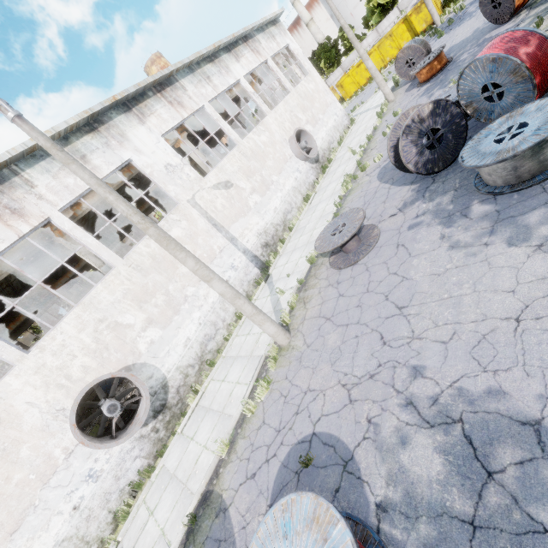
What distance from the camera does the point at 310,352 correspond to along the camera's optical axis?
24.7ft

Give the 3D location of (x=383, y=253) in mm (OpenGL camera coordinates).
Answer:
(3240, 597, -8133)

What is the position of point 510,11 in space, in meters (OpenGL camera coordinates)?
(11.22, 12.44, -12.98)

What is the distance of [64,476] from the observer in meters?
8.15

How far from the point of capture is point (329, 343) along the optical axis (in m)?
7.21

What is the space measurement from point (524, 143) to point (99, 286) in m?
12.6

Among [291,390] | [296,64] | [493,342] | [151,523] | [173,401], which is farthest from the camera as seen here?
[296,64]

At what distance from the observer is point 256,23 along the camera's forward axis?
18734 mm

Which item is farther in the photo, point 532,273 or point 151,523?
point 151,523

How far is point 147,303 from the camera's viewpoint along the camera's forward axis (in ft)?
35.1

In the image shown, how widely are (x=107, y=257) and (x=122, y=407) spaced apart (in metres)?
5.31

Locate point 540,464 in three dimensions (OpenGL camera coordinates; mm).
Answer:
(3099, -2214, -3184)

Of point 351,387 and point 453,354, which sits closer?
point 453,354

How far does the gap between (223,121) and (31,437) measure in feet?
51.8

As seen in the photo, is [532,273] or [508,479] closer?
[508,479]

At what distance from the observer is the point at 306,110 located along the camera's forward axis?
2069 centimetres

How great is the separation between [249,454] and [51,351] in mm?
7001

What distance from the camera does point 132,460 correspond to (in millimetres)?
9219

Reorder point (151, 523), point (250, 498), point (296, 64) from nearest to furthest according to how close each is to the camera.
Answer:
point (250, 498), point (151, 523), point (296, 64)

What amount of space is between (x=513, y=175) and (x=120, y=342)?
12358 mm

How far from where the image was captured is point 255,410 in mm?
7562

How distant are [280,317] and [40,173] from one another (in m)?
9.77

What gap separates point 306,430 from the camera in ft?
19.4
